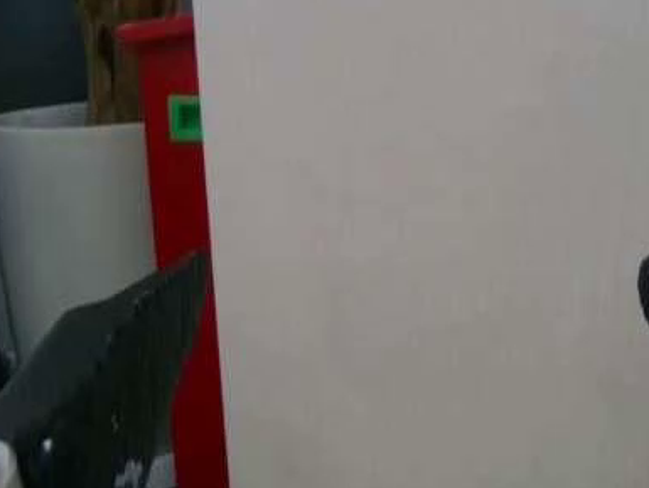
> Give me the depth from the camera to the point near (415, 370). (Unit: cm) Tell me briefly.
44.5 centimetres or so.
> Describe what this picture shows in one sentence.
A large plain off-white surface fills most of the view, with a red object bearing a green rectangle, a whitish container with something brown and wood-like in it, and a dark gripper finger to the left.
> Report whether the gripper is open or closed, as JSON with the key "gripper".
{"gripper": "open"}
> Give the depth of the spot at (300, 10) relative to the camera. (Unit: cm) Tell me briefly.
The camera is 42.4 centimetres from the spot at (300, 10).
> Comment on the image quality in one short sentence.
The image is soft and slightly blurry, with dim lighting.
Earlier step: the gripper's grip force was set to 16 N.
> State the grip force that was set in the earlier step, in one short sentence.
The grip force was set to 16 N.
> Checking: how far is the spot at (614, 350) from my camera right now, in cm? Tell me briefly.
The camera is 38.6 centimetres from the spot at (614, 350).
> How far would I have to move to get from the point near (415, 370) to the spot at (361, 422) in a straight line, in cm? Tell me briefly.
I'd say 6.3 centimetres.
